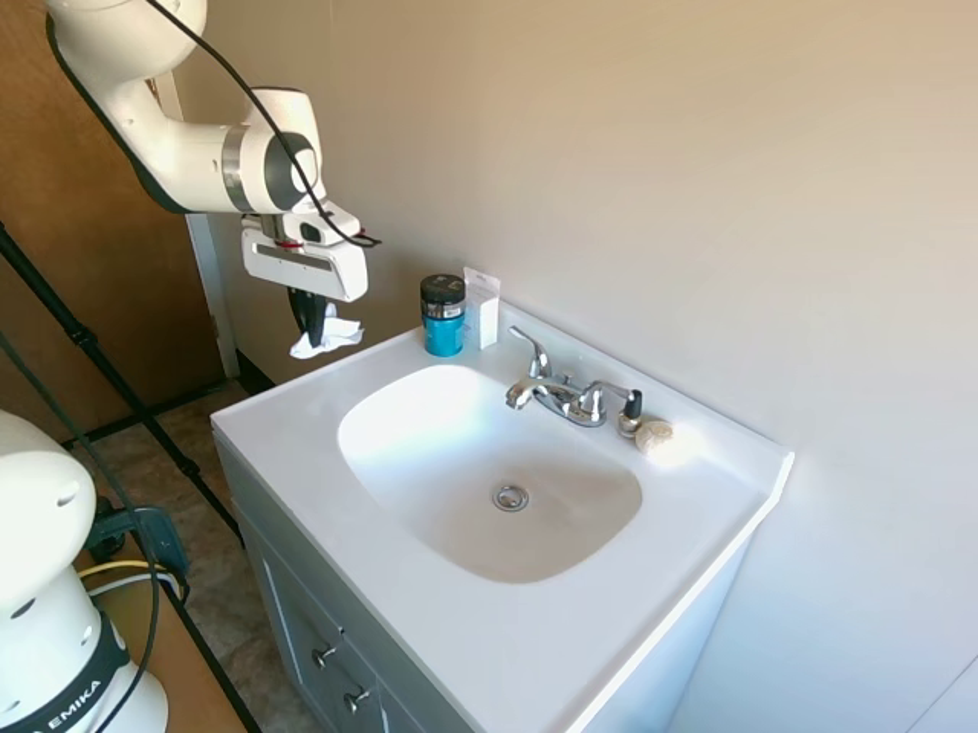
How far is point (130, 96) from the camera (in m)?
0.563
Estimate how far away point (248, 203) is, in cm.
66.1
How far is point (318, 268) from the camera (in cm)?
79.5
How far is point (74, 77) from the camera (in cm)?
52.2
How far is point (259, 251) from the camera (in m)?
0.842
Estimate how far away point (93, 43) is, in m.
0.456
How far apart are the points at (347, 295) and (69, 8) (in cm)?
40.9
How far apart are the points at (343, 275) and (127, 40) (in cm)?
35.4
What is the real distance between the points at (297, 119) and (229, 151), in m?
0.102
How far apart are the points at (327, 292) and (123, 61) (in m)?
0.366
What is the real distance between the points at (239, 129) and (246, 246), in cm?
22.5
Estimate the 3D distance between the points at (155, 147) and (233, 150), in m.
0.076
